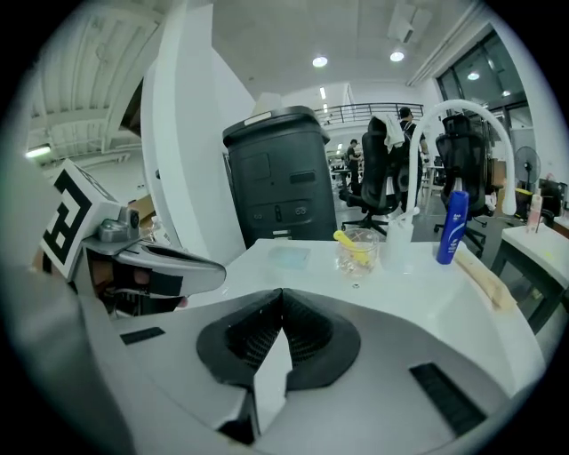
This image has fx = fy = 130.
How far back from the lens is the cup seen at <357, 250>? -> I'd estimate 28.0 cm.
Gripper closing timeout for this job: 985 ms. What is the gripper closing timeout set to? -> 985 ms
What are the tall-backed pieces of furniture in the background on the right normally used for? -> They are office chairs, used for sitting on while working.
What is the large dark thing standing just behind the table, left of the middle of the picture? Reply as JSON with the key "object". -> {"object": "large dark plastic bin or case"}
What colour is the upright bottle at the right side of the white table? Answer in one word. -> Blue
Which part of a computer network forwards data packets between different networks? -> A router
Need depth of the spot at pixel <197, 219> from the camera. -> Looks like 47.3 cm.
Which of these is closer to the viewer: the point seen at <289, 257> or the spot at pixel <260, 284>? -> The spot at pixel <260, 284> is closest.
